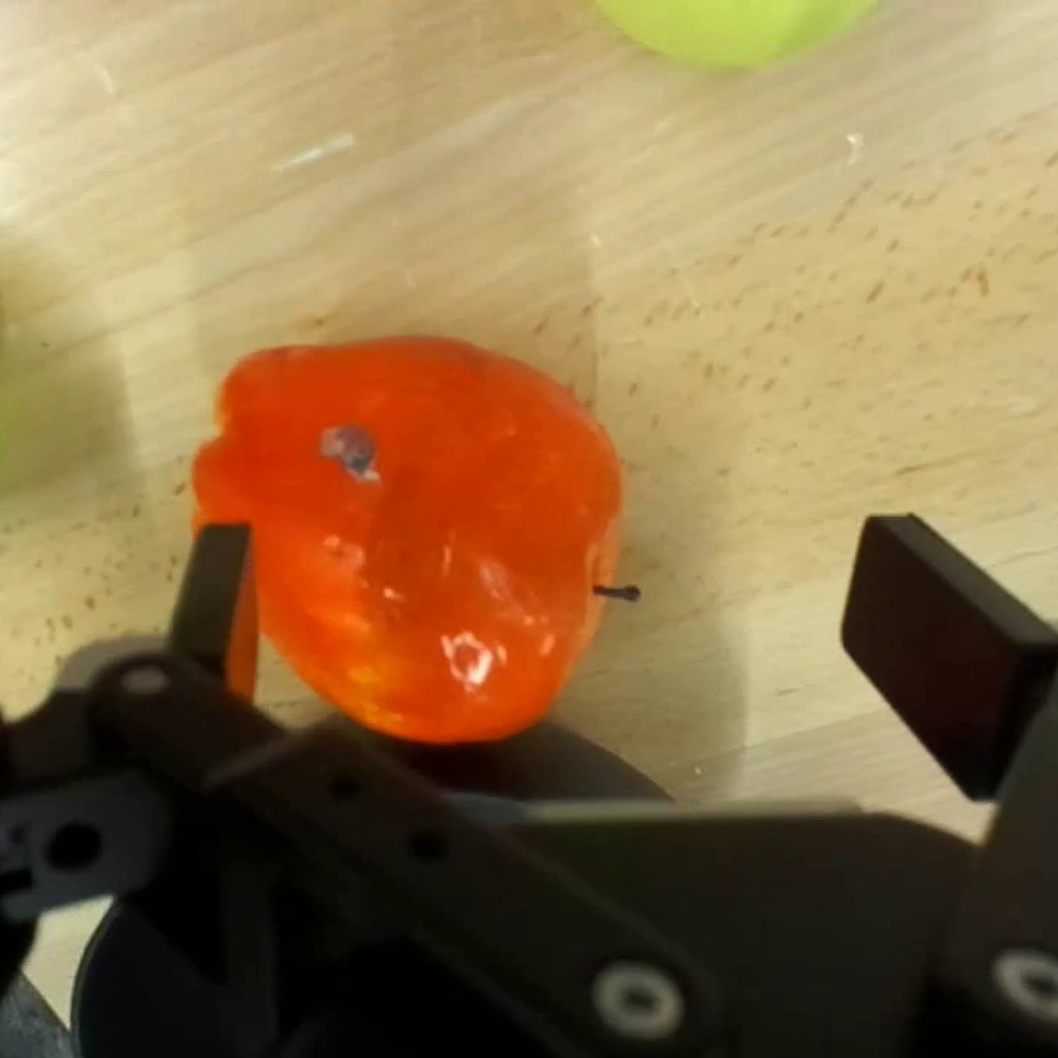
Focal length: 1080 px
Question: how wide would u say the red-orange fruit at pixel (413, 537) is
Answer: 3.0 inches

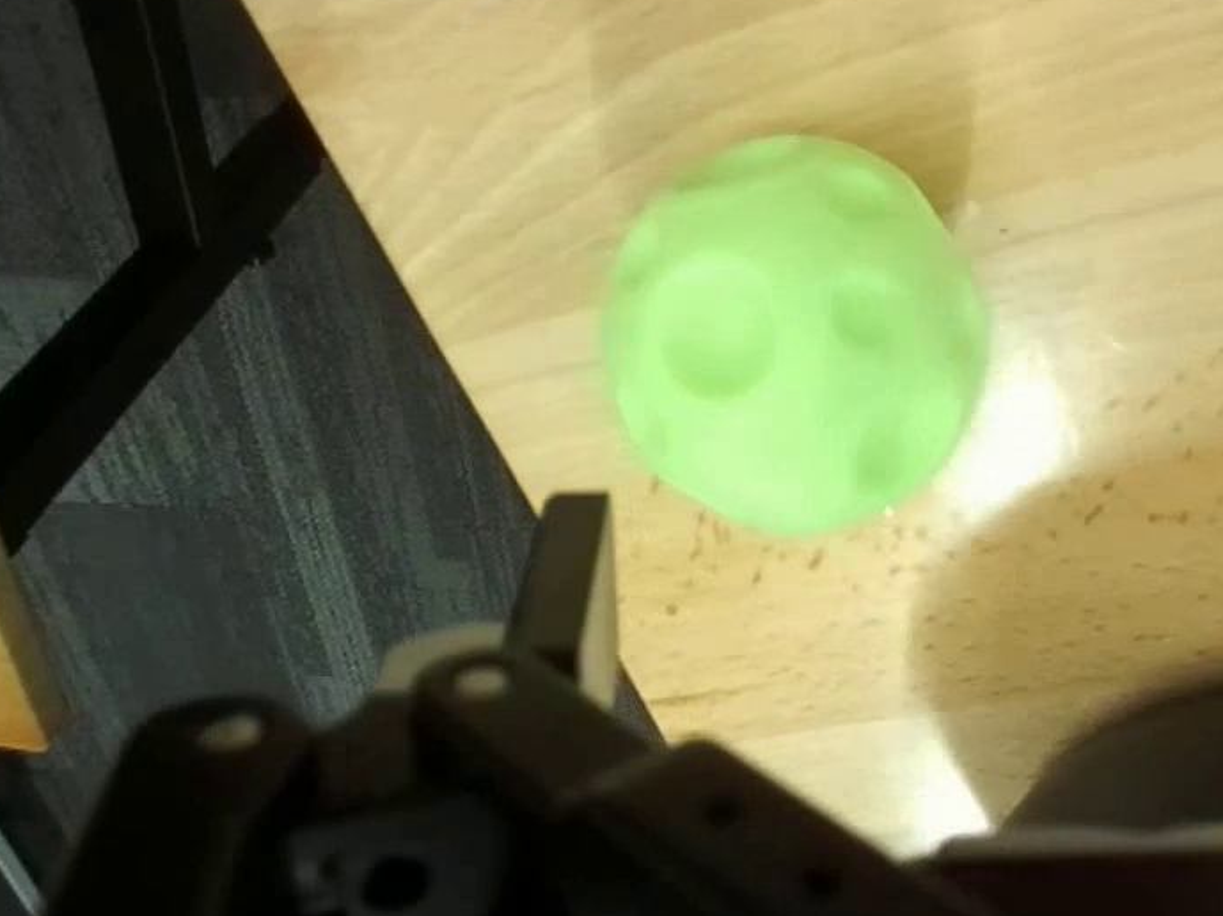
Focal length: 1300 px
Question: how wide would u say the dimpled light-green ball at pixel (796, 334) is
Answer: 2.4 inches

